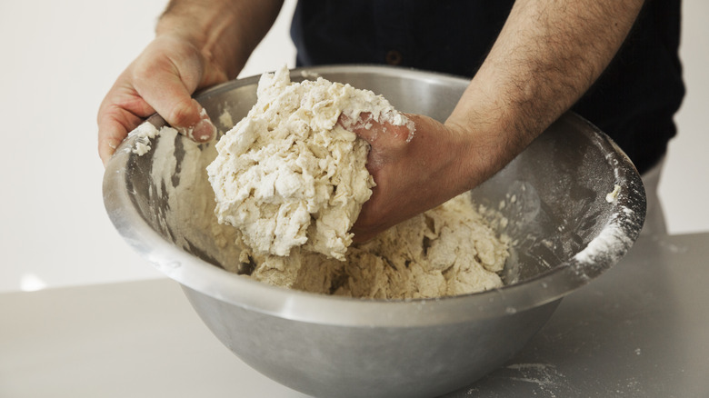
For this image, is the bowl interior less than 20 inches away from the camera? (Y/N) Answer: N
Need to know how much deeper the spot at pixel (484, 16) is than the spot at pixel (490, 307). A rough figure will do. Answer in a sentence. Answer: Relative to the camera, the spot at pixel (484, 16) is deeper than the spot at pixel (490, 307) by 12 inches.
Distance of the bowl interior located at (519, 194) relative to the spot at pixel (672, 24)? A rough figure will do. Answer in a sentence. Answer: From the spot at pixel (672, 24) to the bowl interior located at (519, 194) it is 10 inches.
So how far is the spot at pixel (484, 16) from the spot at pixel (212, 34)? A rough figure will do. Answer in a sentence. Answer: The distance of the spot at pixel (484, 16) from the spot at pixel (212, 34) is about 10 inches.
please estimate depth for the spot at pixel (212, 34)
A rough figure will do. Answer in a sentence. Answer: The scene depth at the spot at pixel (212, 34) is 33 inches.
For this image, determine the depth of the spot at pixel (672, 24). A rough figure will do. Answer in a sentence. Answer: The distance between the camera and the spot at pixel (672, 24) comes out to 34 inches.
